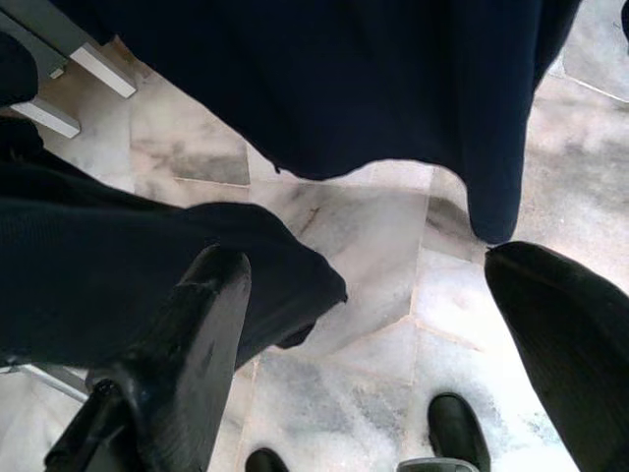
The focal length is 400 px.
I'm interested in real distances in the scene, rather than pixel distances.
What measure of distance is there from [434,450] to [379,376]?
12.6cm

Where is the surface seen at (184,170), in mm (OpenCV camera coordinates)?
(-293, -134, 873)

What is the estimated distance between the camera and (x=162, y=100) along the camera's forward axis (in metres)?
0.943

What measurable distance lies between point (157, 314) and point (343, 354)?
62.1cm

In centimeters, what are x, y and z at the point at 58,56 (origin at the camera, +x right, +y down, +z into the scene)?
(-49.8, -33.7, 75.5)

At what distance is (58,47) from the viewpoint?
741mm

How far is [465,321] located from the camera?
1.980 feet

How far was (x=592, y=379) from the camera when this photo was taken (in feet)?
0.217

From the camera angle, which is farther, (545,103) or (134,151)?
(134,151)

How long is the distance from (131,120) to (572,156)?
3.076 ft

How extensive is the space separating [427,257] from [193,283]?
60.8 cm

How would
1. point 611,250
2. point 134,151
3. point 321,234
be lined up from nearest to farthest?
1. point 611,250
2. point 321,234
3. point 134,151

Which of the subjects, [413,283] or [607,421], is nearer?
[607,421]

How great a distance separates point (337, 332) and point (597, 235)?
0.420 meters

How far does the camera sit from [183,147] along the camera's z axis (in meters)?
0.889

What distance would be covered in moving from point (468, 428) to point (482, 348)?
0.113 m

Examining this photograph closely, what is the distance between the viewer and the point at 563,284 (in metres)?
0.073

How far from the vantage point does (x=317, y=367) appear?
26.05 inches

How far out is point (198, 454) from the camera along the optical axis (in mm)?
68

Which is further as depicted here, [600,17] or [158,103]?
[158,103]

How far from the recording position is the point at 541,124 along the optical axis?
64.0cm

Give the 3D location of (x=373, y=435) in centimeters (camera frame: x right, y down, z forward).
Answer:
(8.9, 31.6, 60.9)

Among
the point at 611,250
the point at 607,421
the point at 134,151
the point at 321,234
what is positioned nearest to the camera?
the point at 607,421
